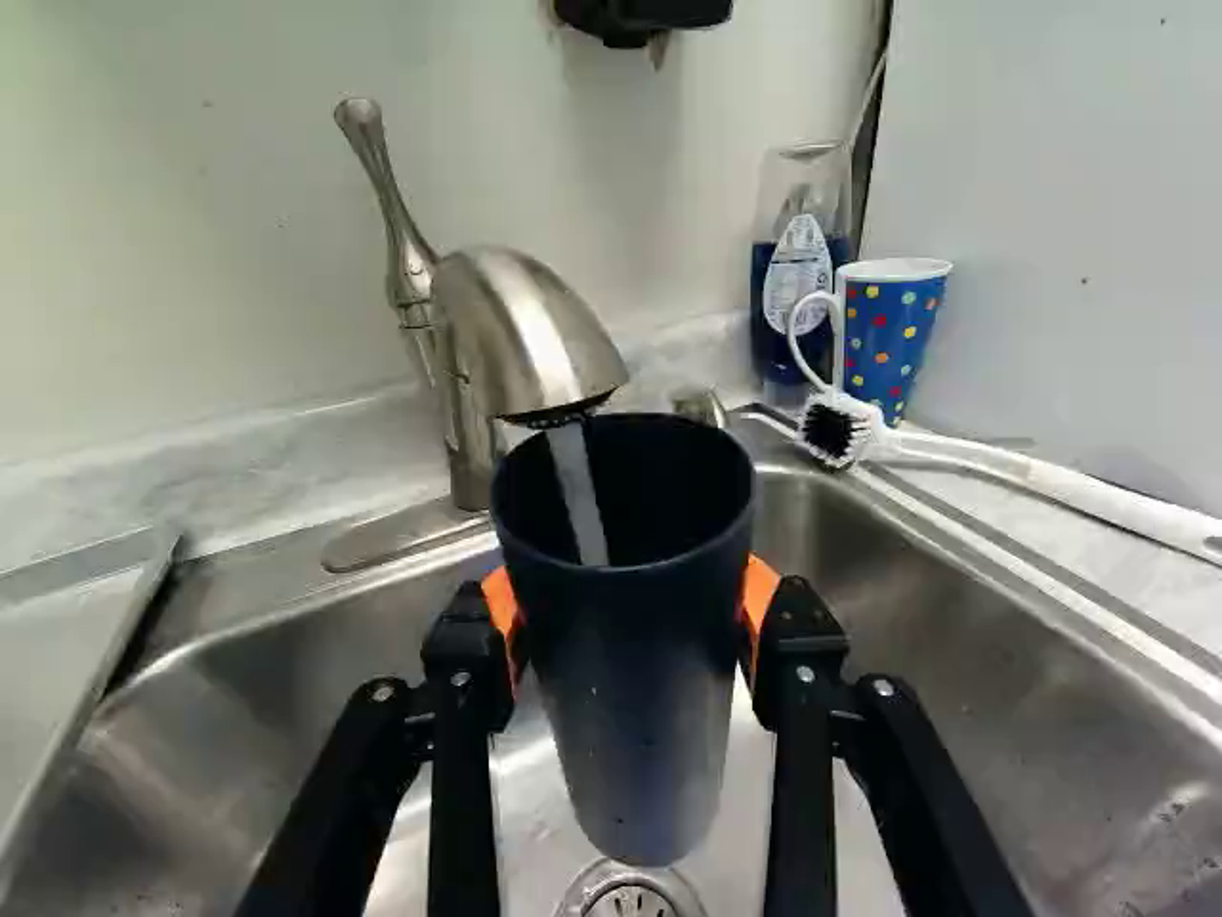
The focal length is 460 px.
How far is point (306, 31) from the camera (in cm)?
29.3
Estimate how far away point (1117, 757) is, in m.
0.234
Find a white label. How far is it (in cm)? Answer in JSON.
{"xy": [799, 268], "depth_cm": 43.2}
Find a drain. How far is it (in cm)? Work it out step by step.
Location: (608, 889)
Edge pixels: (569, 888), (690, 888)
Size in the image = 690 − 569 = 121 px
True size ≈ 9.1 cm
Distance from the camera = focal length × true size ÷ size in the image = 460 × 9.1 ÷ 121 = 34.6 cm
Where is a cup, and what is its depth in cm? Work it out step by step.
Location: (884, 306)
Edge pixels: (799, 303), (924, 345)
Size in the image = √((924 − 799)² + (345 − 303)²) = 132 px
True size ≈ 11.2 cm
Distance from the camera = focal length × true size ÷ size in the image = 460 × 11.2 ÷ 132 = 39.0 cm
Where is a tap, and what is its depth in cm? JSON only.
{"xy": [506, 344], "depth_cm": 14.4}
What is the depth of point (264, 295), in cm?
35.1
